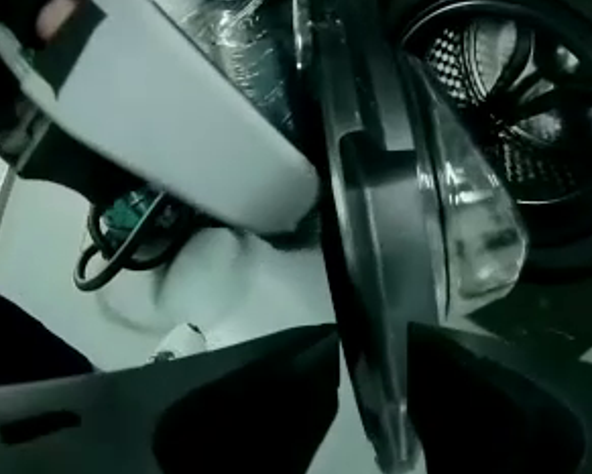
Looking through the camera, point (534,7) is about 18.1 cm away.
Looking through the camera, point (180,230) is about 110.0 cm away.
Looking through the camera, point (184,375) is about 6.9 cm away.
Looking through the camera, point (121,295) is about 107.3 cm away.
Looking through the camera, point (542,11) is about 17.7 cm away.
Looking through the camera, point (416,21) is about 30.1 cm away.
